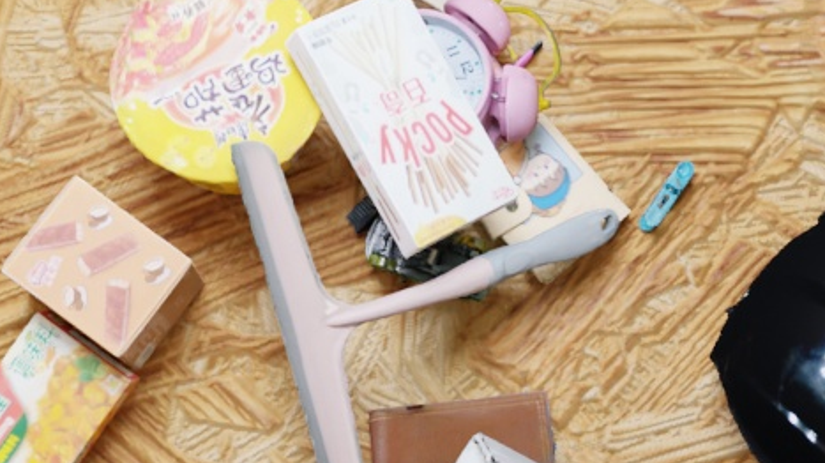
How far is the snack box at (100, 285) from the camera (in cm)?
105.1
